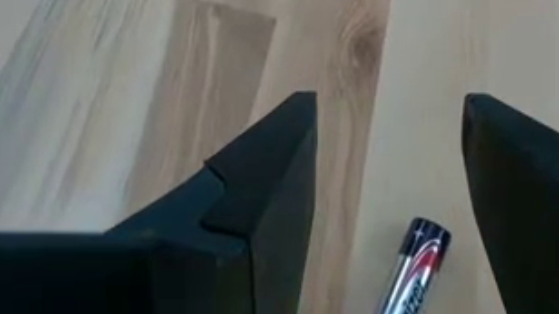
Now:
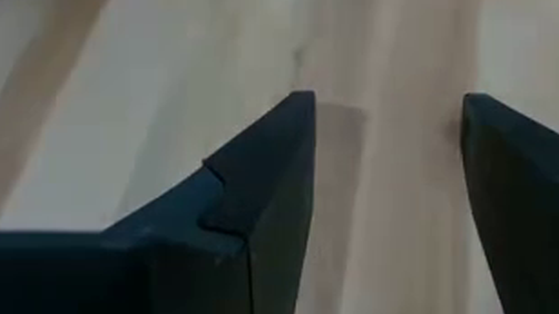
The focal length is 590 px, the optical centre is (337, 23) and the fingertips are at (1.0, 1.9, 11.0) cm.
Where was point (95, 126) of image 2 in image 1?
out of view
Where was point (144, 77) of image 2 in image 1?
out of view
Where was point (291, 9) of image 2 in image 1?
out of view
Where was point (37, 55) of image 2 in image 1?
out of view
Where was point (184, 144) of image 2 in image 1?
[67, 36]
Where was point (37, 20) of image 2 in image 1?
out of view
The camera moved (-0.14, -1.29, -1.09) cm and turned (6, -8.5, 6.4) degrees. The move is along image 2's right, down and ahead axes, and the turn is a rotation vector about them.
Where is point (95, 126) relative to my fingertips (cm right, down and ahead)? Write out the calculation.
Match in image 1: out of view, so can't triangulate
Depth ≈ 24.3 cm
Right of the camera = (x - centre x) × depth / focal length = (95 - 337) × 24.3 / 590 = -10.0 cm
Down from the camera = (y - centre y) × depth / focal length = (126 - 23) × 24.3 / 590 = 4.2 cm
Offset = (right, down, depth) - fingertips = (-10.0, 4.2, 24.3) - (1.0, 1.9, 11.0) = (-11.0, 2.3, 13.3) cm
Would the fingertips close on that exact spot? no
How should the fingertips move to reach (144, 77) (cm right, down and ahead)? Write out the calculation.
Match in image 1: out of view, so can't triangulate
Depth ≈ 25.6 cm
Right of the camera = (x - centre x) × depth / focal length = (144 - 337) × 25.6 / 590 = -8.4 cm
Down from the camera = (y - centre y) × depth / focal length = (77 - 23) × 25.6 / 590 = 2.3 cm
Offset = (right, down, depth) - fingertips = (-8.4, 2.3, 25.6) - (1.0, 1.9, 11.0) = (-9.4, 0.4, 14.6) cm
Would the fingertips close on that exact spot? no
